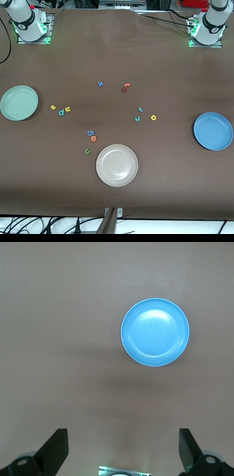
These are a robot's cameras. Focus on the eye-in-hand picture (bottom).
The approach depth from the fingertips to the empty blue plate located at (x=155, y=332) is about 41.0 centimeters.
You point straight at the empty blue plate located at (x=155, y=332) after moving 6.8 centimeters right and 11.2 centimeters up.
